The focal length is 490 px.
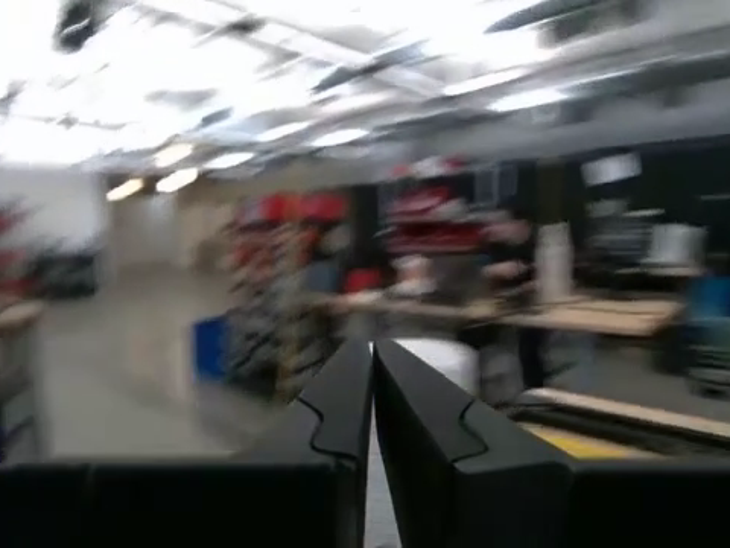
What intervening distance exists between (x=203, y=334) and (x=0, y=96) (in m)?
2.71

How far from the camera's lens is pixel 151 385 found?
141.41 inches

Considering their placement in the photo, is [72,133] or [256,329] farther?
[72,133]

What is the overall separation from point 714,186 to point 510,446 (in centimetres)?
462.5

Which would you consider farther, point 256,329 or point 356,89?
point 356,89

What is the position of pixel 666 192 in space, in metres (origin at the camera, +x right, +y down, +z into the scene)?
(2.341, -0.633, 4.005)

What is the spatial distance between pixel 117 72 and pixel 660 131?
4614mm

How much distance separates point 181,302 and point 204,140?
1683 mm

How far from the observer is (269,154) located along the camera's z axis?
5222mm

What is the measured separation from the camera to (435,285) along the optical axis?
2846 millimetres

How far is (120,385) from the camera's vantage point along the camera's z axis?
3.56m

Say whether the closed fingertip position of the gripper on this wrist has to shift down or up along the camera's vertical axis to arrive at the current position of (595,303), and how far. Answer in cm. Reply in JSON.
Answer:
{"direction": "down", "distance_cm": 12.7}

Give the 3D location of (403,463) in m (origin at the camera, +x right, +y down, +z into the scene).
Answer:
(0.006, 0.031, 0.081)

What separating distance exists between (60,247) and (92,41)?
1.86 m

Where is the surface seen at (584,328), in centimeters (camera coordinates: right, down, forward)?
(88.5, 22.0, 206.0)

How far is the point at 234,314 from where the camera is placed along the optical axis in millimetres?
3867

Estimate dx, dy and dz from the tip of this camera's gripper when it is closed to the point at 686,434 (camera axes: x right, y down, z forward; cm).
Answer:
(48.2, 22.3, 66.4)

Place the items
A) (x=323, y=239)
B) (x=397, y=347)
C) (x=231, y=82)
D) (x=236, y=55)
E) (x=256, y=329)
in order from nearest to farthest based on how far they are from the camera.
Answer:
1. (x=397, y=347)
2. (x=323, y=239)
3. (x=256, y=329)
4. (x=236, y=55)
5. (x=231, y=82)

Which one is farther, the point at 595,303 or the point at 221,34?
the point at 221,34

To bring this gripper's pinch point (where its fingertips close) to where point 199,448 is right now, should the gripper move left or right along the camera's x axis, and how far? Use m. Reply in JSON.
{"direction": "left", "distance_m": 0.914}

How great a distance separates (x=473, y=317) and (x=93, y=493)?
7.837 feet

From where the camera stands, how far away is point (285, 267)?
11.048ft

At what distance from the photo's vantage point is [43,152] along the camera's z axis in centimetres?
433.5

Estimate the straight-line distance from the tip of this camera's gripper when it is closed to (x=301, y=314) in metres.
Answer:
3.26

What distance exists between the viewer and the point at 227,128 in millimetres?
4957

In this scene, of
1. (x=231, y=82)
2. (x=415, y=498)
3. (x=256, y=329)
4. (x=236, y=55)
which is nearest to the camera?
(x=415, y=498)

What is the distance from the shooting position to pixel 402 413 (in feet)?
0.26
